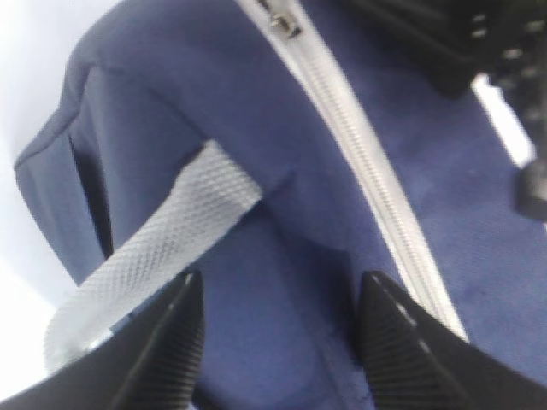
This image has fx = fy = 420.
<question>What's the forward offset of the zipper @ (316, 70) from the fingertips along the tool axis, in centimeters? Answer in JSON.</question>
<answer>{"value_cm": 2.3}</answer>
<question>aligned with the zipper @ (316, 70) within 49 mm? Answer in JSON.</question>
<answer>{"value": false}</answer>
